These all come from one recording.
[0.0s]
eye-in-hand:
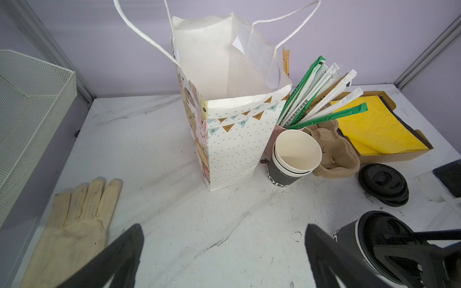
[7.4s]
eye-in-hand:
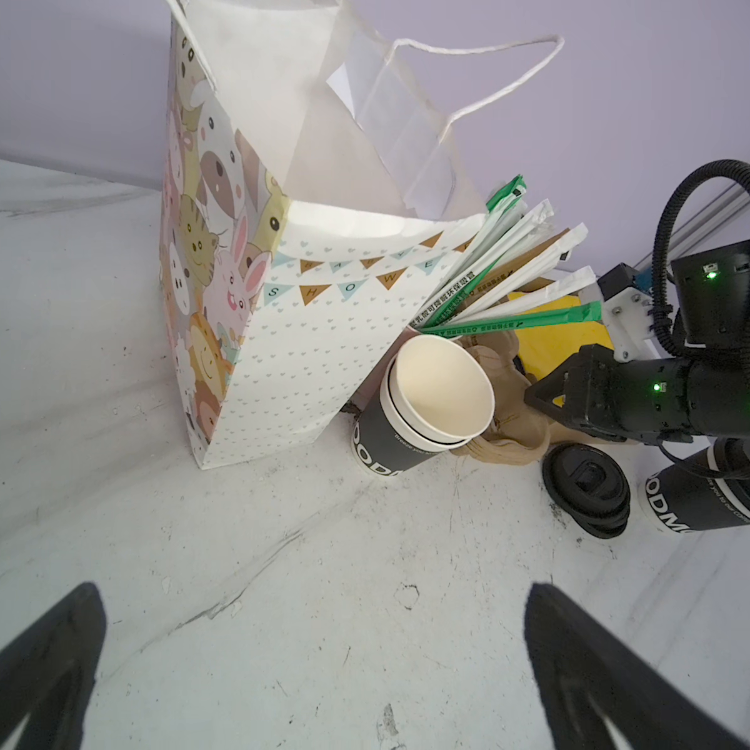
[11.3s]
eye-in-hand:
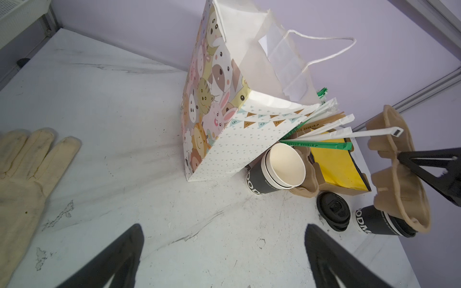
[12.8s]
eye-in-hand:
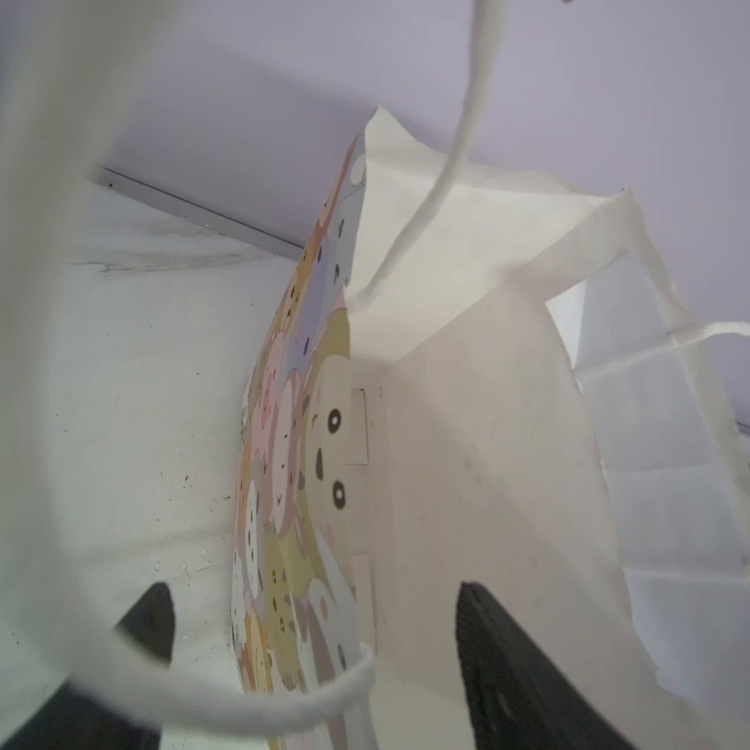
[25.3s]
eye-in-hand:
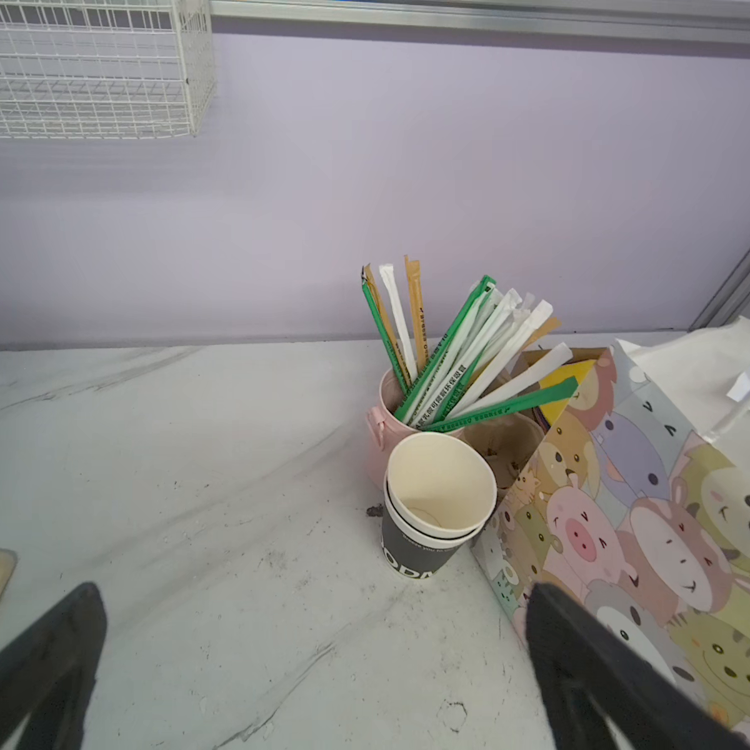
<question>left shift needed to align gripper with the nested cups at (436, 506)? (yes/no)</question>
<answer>No.</answer>
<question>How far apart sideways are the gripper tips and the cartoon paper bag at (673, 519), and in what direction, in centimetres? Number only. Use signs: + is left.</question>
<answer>-18.5</answer>
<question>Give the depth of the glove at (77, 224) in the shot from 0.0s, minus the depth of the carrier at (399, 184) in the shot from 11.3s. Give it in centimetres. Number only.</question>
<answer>7.3</answer>
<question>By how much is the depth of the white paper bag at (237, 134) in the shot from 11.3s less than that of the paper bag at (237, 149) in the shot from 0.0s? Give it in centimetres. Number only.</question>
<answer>5.1</answer>
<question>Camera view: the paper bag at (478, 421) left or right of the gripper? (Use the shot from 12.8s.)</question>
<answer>right</answer>
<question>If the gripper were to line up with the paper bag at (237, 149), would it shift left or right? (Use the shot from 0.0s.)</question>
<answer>right</answer>
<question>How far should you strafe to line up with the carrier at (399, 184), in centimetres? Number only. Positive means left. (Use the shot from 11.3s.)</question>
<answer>-29.2</answer>
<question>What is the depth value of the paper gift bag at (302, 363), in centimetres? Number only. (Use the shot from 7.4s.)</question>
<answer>26.7</answer>
